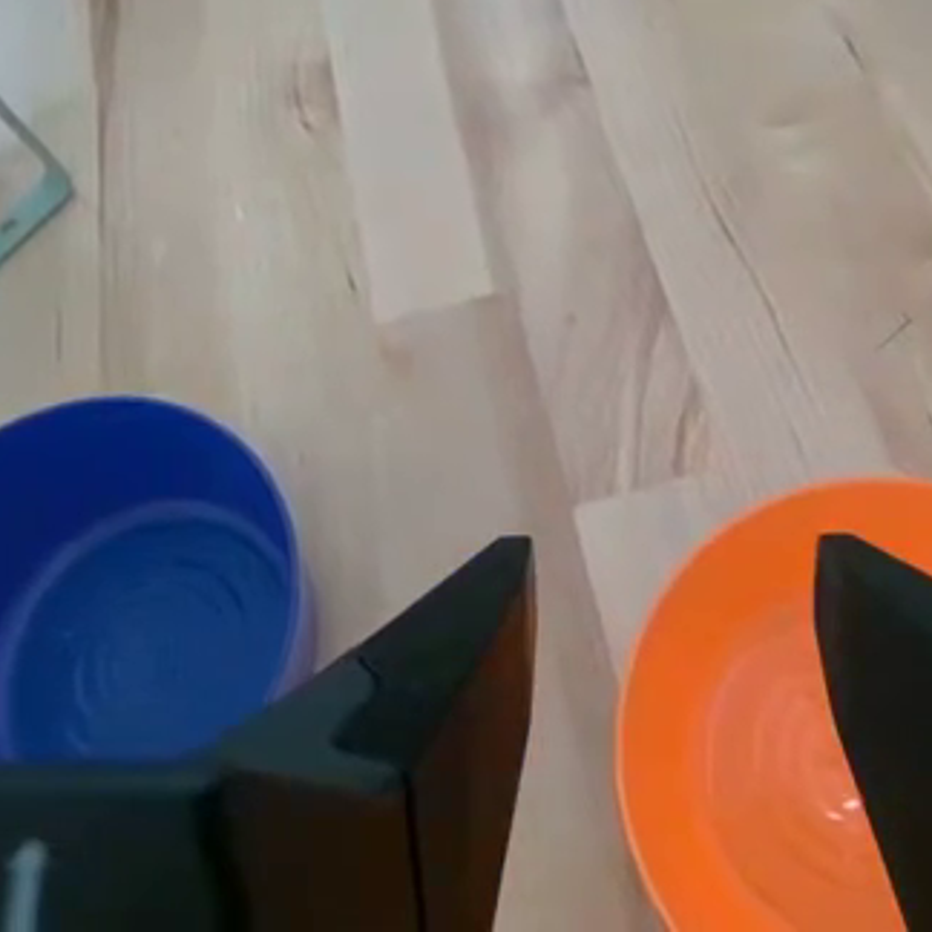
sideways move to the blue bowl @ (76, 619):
15.9 centimetres to the left
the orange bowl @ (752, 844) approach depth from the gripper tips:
7.6 centimetres
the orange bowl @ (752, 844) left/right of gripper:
right
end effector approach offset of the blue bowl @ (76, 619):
13.2 centimetres
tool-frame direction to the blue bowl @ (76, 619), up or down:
down
